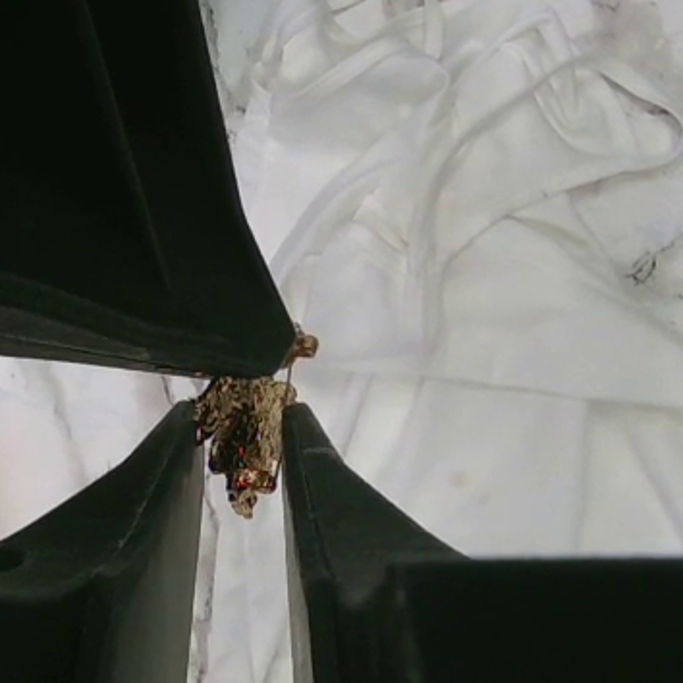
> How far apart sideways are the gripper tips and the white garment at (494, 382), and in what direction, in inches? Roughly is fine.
About 4 inches to the right, I think.
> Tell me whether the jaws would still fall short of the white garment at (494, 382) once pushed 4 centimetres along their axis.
yes
